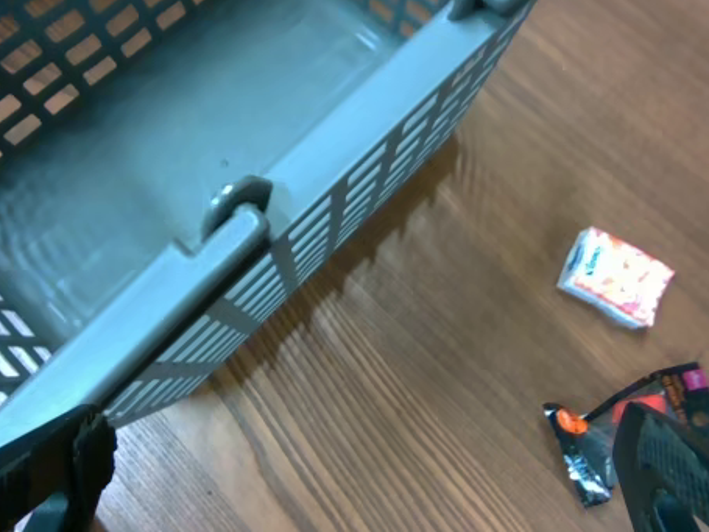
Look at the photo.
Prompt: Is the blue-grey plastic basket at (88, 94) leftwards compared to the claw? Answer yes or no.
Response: Yes

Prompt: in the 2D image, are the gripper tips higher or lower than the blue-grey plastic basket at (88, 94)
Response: Lower

